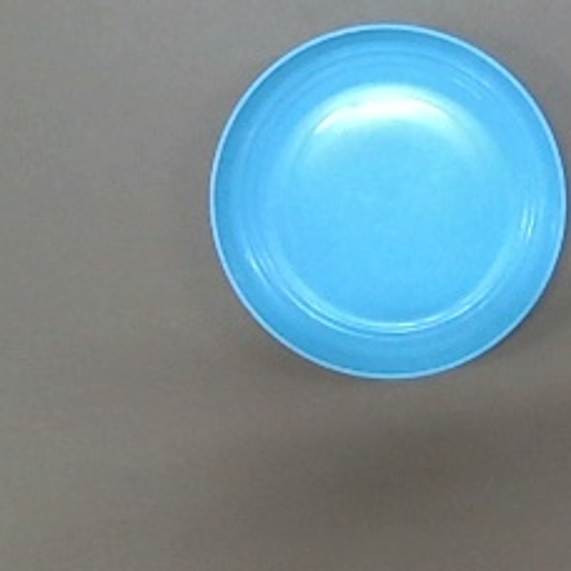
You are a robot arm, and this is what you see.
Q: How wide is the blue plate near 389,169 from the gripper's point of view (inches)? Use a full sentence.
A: Side to side, the width of the blue plate near 389,169 is about 7.7 inches.
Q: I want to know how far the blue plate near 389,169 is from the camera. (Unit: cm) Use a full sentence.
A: From the lens, the blue plate near 389,169 is about 55.0 centimetres away.
